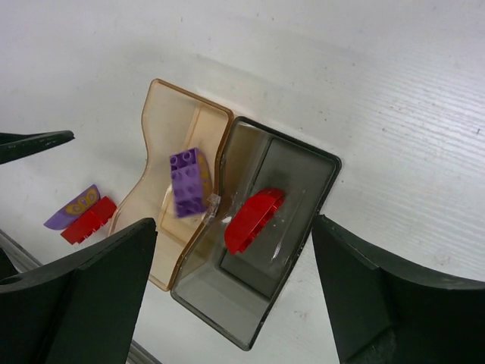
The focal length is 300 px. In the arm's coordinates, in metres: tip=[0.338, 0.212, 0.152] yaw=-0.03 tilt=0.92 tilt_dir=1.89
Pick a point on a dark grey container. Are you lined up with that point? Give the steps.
Dark grey container: at (285, 241)
Going straight down, the gripper lands at: (297, 201)
Gap right in the image ~ -0.012 m
Gap up in the image ~ -0.036 m
Image right, in the arm's axes = (cos(yaw), sin(yaw)) = (cos(-0.03), sin(-0.03)) = (1.000, -0.030)
Image up, in the arm's axes = (-sin(yaw), cos(yaw)) = (0.030, 1.000)
Move = gap right * image right + gap up * image up = -0.012 * (1.000, -0.030) + (-0.036) * (0.030, 1.000) = (-0.013, -0.036) m
Target = tip + move = (0.338, 0.212) + (-0.013, -0.036) = (0.325, 0.176) m
Length of the move = sqrt((-0.013)**2 + (-0.036)**2) = 0.038 m
Lined up (within 0.02 m)? 0.038 >= 0.02, so no
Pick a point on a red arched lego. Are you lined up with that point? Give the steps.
Red arched lego: at (254, 220)
Going straight down, the gripper lands at: (297, 201)
Gap right in the image ~ -0.027 m
Gap up in the image ~ -0.013 m
Image right, in the arm's axes = (cos(yaw), sin(yaw)) = (cos(-0.03), sin(-0.03)) = (1.000, -0.030)
Image up, in the arm's axes = (-sin(yaw), cos(yaw)) = (0.030, 1.000)
Move = gap right * image right + gap up * image up = -0.027 * (1.000, -0.030) + (-0.013) * (0.030, 1.000) = (-0.027, -0.012) m
Target = tip + move = (0.338, 0.212) + (-0.027, -0.012) = (0.311, 0.200) m
Length of the move = sqrt((-0.027)**2 + (-0.012)**2) = 0.030 m
Lined up (within 0.02 m)? 0.030 >= 0.02, so no
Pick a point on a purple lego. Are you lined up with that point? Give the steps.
Purple lego: at (185, 182)
Going straight down, the gripper lands at: (297, 201)
Gap right in the image ~ -0.099 m
Gap up in the image ~ 0.018 m
Image right, in the arm's axes = (cos(yaw), sin(yaw)) = (cos(-0.03), sin(-0.03)) = (1.000, -0.030)
Image up, in the arm's axes = (-sin(yaw), cos(yaw)) = (0.030, 1.000)
Move = gap right * image right + gap up * image up = -0.099 * (1.000, -0.030) + 0.018 * (0.030, 1.000) = (-0.098, 0.021) m
Target = tip + move = (0.338, 0.212) + (-0.098, 0.021) = (0.240, 0.233) m
Length of the move = sqrt((-0.098)**2 + 0.021**2) = 0.100 m
Lined up (within 0.02 m)? 0.100 >= 0.02, so no
